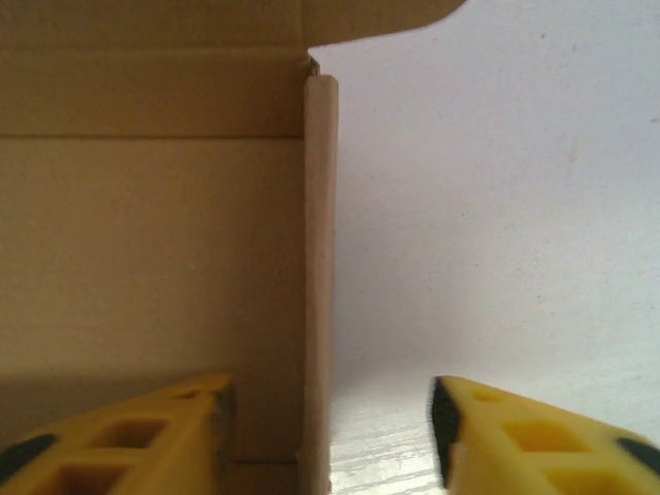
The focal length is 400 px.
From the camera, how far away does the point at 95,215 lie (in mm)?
121

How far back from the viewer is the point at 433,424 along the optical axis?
3.89 inches

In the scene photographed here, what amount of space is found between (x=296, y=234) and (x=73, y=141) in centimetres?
7.4

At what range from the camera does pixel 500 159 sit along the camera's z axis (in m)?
0.126

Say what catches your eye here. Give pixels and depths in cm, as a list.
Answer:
- box (155, 258): 12.0 cm

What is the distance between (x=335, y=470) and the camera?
0.124 m

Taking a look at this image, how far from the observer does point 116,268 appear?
120 mm

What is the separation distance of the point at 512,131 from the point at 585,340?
0.070 meters

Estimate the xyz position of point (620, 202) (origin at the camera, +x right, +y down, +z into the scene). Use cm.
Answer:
(9.1, -1.4, 12.7)

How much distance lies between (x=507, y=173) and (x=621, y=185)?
0.120 feet

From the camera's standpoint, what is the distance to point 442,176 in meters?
0.126

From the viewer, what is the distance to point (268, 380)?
0.382 ft

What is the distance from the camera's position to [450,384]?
0.088 metres

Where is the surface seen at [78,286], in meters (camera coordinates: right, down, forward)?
(-0.076, 0.012, 0.119)

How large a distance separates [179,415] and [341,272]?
65 millimetres
